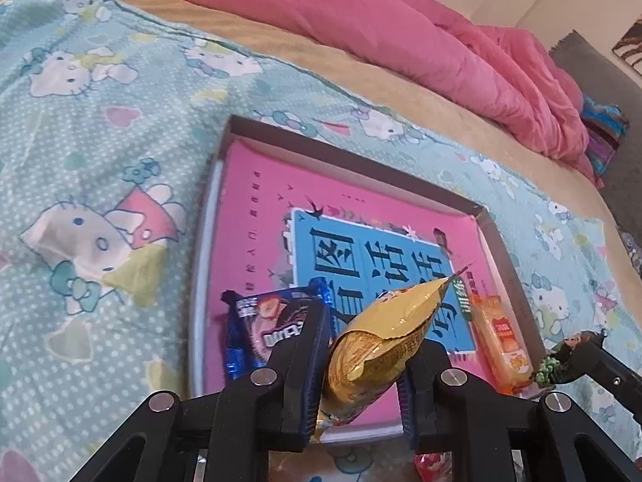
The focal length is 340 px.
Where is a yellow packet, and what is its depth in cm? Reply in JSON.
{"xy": [368, 357], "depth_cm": 7.6}
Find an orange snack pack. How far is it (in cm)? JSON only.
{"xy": [509, 362], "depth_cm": 25.2}
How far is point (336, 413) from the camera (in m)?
0.089
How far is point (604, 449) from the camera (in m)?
0.045
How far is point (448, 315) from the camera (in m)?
0.284
